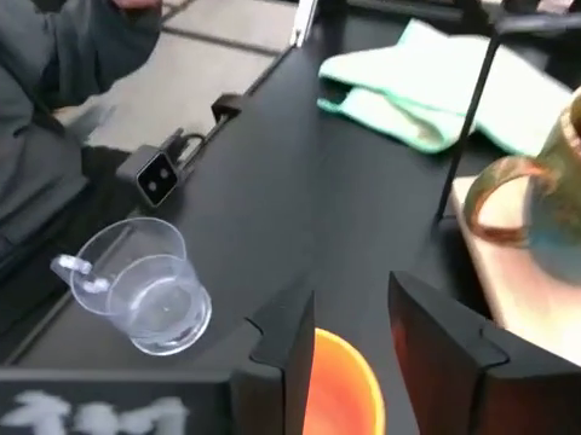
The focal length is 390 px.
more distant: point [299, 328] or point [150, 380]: Point [299, 328]
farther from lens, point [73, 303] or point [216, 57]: Point [216, 57]
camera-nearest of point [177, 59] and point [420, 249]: Point [420, 249]
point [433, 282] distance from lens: 32.4 centimetres
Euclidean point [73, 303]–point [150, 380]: 35.7 centimetres
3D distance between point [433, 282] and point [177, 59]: 256.8 centimetres
